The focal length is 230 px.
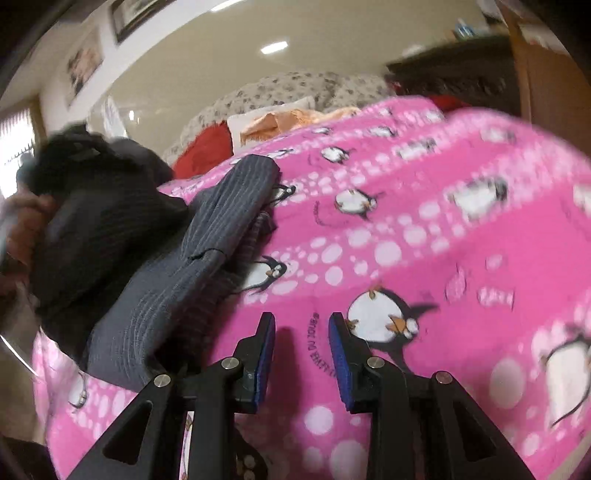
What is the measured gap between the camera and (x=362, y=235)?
0.556 feet

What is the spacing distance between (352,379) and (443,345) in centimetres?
5.2

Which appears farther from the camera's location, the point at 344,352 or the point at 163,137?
the point at 163,137

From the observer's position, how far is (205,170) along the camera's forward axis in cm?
87.8

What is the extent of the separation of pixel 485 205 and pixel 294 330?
0.524 ft

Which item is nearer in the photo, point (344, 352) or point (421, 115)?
point (344, 352)

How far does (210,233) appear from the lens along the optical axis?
0.165 m

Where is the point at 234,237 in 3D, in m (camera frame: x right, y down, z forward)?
(-0.048, -0.016, 0.171)

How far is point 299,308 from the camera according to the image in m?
0.140

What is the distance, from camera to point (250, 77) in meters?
0.914

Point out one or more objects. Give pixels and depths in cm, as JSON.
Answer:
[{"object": "orange cloth", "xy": [281, 122], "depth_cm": 68.3}, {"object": "garment", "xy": [177, 266], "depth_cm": 13.9}]

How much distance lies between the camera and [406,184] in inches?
7.57

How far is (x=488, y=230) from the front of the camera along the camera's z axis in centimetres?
10.8

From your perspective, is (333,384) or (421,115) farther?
(421,115)

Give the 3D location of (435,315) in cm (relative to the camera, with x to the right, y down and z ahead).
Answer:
(6.9, 2.8, 9.7)

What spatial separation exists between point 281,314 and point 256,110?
944mm

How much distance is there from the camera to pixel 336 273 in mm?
150

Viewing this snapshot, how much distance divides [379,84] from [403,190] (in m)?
0.964
